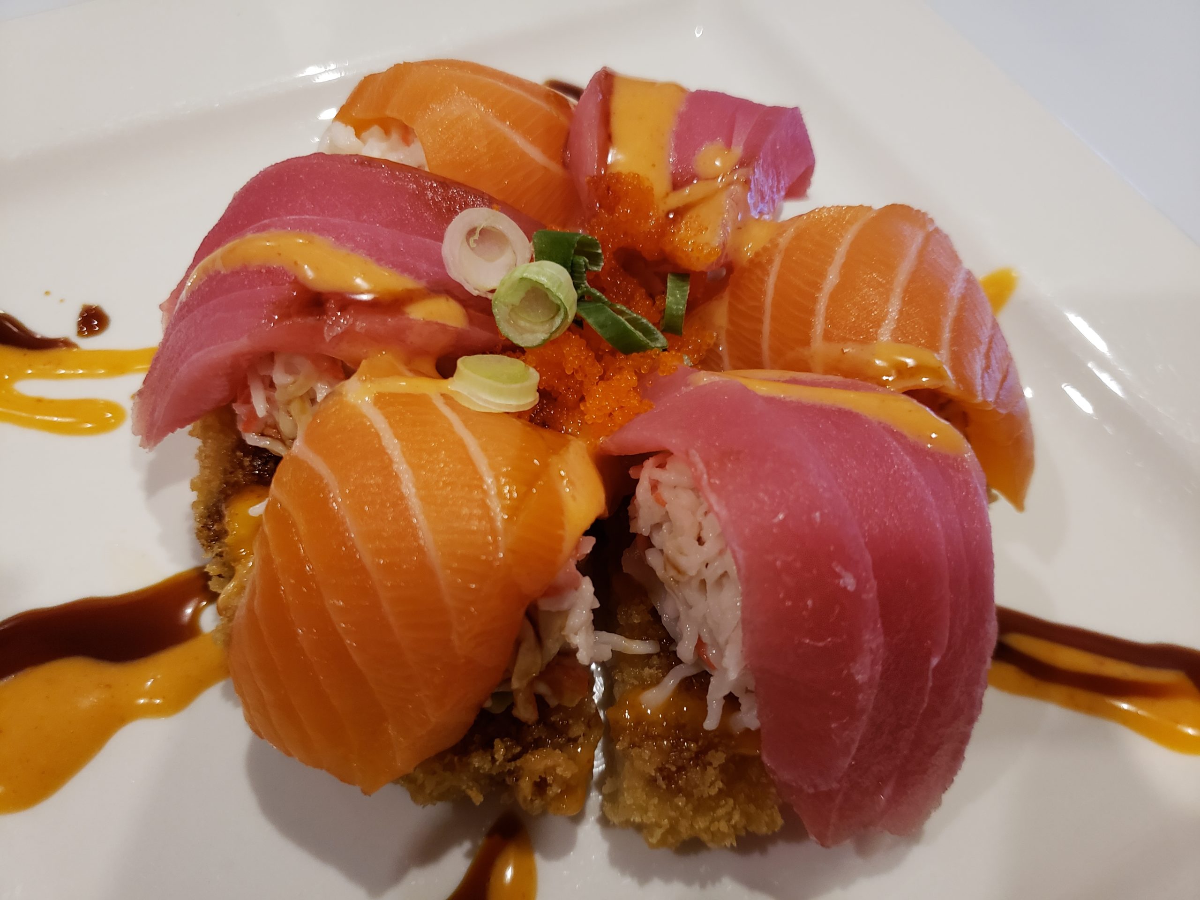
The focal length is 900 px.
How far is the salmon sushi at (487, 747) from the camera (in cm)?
16.1
